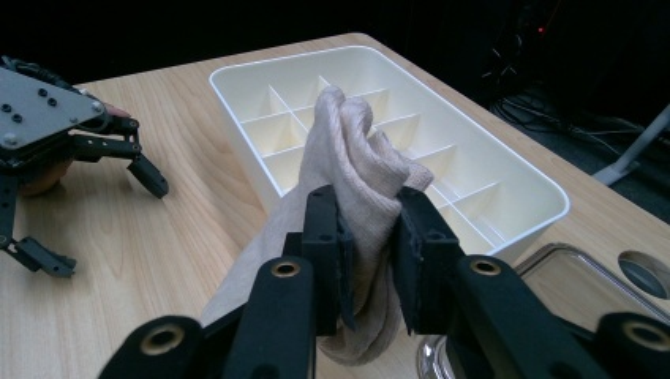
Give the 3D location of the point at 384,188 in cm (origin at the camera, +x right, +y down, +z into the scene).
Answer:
(1.4, 0.0, 9.7)

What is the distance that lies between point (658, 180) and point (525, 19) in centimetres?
82.7

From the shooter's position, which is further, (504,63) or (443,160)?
(504,63)

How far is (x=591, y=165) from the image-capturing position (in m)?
1.394

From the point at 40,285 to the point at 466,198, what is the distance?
13.35 inches

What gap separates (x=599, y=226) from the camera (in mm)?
340

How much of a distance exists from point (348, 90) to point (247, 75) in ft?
0.429

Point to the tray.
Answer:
(237,108)

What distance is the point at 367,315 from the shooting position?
0.110 m

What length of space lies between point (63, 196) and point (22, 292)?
0.321ft

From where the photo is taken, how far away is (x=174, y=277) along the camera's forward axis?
10.58 inches

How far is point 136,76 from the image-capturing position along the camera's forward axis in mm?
478

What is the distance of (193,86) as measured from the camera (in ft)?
1.544

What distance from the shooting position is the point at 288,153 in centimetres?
31.2

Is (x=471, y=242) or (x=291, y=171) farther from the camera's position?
(x=291, y=171)

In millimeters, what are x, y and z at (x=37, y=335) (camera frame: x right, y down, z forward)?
(-201, 99, 231)

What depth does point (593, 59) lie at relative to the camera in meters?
1.263

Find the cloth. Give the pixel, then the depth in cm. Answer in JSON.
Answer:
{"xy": [356, 161], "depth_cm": 9.9}
